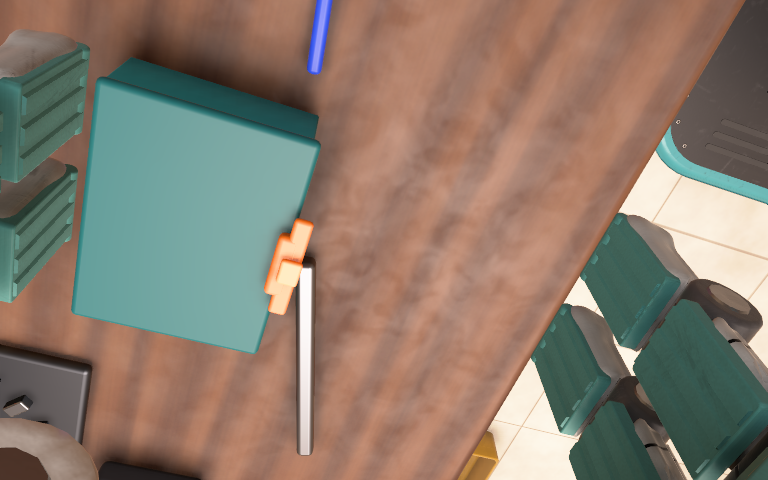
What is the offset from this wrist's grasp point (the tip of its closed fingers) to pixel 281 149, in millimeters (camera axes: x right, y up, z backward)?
(-55, 53, -244)

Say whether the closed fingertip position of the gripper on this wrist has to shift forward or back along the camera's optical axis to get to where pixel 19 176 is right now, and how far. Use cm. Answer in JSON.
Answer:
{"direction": "back", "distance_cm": 3.7}

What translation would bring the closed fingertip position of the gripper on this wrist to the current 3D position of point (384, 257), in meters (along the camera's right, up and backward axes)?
(0.010, -0.018, -0.352)

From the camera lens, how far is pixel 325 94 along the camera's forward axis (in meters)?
0.43

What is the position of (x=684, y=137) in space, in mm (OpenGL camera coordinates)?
(486, 166, -1011)

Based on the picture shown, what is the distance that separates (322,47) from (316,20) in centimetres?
1.7

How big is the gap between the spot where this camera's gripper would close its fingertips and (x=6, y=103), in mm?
72

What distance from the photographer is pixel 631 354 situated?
1512 mm

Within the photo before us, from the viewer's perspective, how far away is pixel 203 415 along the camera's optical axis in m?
0.59

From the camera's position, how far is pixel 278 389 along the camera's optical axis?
57.1 cm

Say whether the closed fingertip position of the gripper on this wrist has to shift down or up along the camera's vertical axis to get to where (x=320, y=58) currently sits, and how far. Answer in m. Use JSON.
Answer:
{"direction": "up", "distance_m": 0.115}

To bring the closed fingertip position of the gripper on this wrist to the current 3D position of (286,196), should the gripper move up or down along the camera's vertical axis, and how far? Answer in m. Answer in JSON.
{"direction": "up", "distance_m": 0.024}

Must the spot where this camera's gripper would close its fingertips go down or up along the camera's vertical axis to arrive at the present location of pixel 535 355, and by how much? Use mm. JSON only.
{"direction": "down", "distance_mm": 35}

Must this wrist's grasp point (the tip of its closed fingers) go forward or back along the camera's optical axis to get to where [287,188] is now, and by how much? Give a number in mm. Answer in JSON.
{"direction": "forward", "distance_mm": 258}

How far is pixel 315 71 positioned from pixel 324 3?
0.142 feet

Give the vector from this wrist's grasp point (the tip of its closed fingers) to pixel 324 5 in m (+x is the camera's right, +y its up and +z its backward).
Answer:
(-0.028, 0.143, -0.243)

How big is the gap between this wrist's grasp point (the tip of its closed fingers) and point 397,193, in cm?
32.5

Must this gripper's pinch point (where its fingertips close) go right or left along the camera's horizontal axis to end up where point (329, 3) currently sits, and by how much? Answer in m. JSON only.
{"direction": "left", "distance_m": 0.025}

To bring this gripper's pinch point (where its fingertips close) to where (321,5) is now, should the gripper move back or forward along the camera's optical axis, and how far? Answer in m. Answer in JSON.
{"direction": "forward", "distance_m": 0.243}
